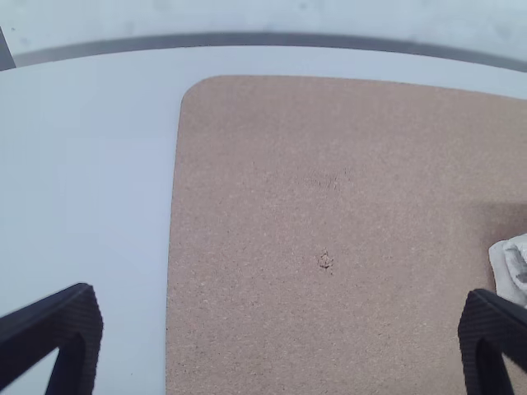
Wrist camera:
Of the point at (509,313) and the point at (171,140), the point at (509,313) is higher.
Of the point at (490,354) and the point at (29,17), the point at (490,354) is higher.
